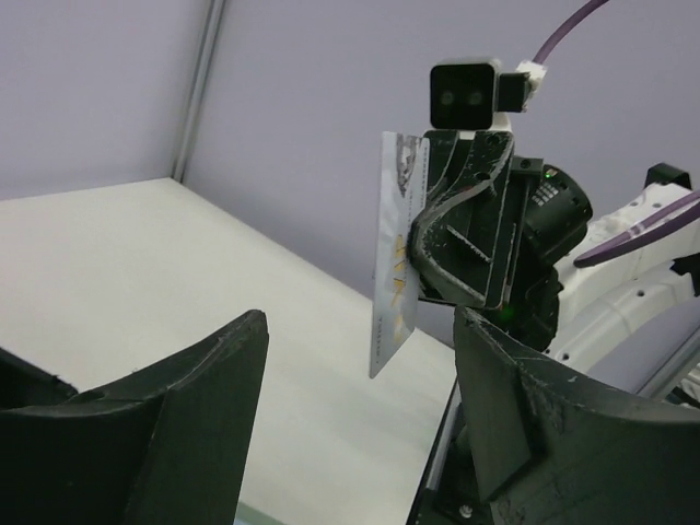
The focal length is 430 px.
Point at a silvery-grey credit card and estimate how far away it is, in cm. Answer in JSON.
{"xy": [405, 152], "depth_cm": 15.4}
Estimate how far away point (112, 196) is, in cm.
76.0
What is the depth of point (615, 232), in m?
0.38
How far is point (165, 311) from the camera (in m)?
0.56
